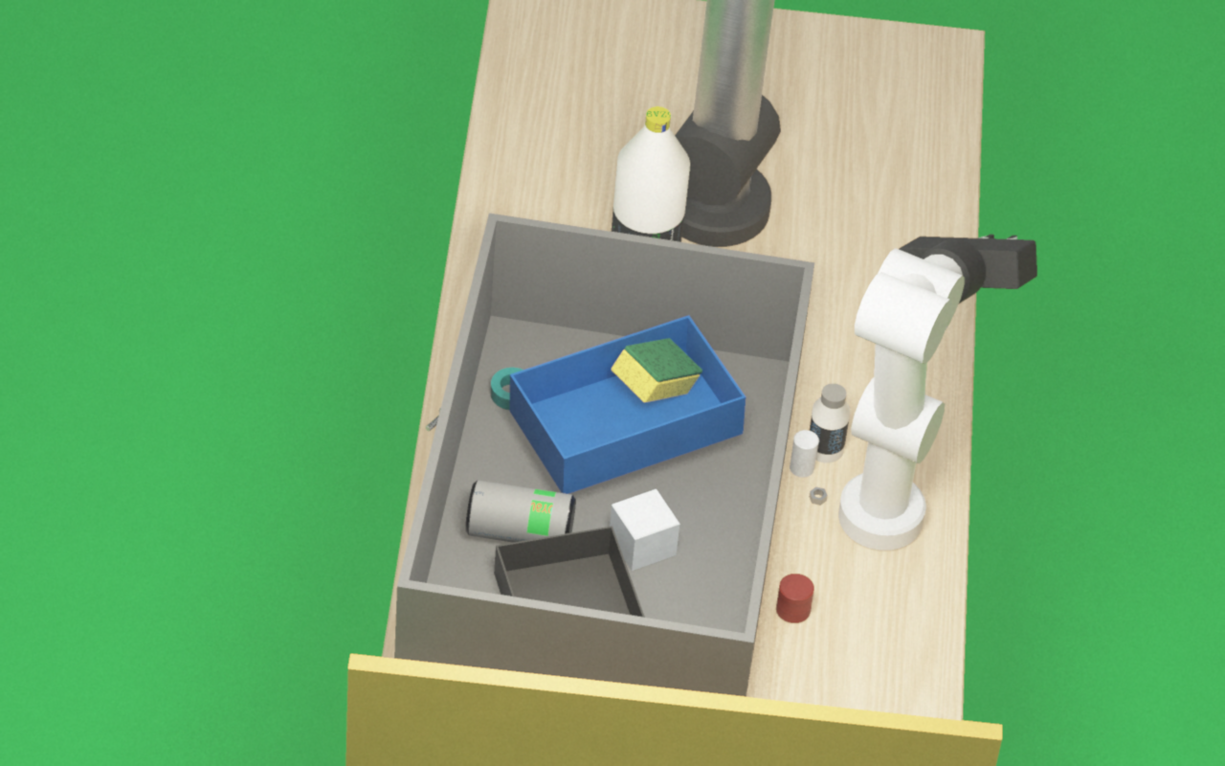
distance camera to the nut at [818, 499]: 465 cm
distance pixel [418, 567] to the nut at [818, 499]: 53 cm
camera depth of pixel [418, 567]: 441 cm
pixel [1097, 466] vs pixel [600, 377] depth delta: 106 cm
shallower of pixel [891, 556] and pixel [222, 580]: pixel [891, 556]
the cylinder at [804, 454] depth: 465 cm
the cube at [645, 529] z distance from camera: 453 cm
